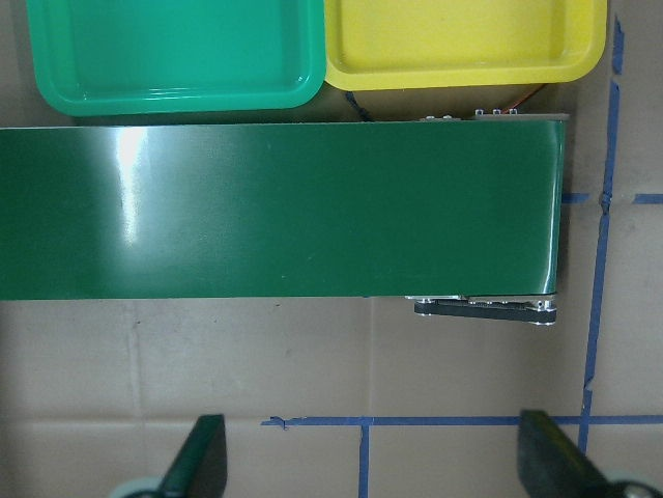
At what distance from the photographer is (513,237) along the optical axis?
41.1 cm

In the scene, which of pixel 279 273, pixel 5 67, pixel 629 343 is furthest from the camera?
pixel 629 343

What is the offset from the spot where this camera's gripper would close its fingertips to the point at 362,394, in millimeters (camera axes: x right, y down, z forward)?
(16, 101, 357)

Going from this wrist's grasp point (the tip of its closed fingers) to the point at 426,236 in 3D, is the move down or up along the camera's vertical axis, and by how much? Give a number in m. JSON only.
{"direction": "up", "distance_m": 0.068}

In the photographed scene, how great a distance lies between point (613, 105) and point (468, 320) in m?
0.254

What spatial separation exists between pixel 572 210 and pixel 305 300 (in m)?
0.286

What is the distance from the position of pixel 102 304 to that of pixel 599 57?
539 millimetres

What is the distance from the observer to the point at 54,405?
20.38 inches

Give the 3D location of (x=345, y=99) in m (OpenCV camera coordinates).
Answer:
(0.008, -0.142, 0.463)

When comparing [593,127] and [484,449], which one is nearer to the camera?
[593,127]

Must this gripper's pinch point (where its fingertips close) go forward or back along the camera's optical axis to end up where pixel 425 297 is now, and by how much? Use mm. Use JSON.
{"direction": "forward", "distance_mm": 264}

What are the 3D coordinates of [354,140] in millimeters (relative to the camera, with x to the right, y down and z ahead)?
(14, -88, 400)

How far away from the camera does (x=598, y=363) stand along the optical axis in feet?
1.676

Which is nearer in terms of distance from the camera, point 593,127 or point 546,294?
point 546,294

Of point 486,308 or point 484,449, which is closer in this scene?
point 486,308

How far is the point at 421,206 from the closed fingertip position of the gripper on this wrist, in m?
0.272

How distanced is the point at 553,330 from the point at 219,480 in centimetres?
45.1

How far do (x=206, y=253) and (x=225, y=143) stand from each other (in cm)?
9.5

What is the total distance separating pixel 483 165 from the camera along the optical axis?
0.402 meters

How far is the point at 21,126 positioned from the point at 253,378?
342 millimetres

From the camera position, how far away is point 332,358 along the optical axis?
509 mm

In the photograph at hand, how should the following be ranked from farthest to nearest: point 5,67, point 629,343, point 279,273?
point 629,343
point 5,67
point 279,273

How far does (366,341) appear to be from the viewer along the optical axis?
1.661 ft

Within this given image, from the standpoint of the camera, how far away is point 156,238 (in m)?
0.413

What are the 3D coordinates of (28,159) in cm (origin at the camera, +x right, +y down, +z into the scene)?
(-26.0, -7.3, 40.1)

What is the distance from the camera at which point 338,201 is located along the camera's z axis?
408mm

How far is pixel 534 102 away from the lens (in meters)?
0.464
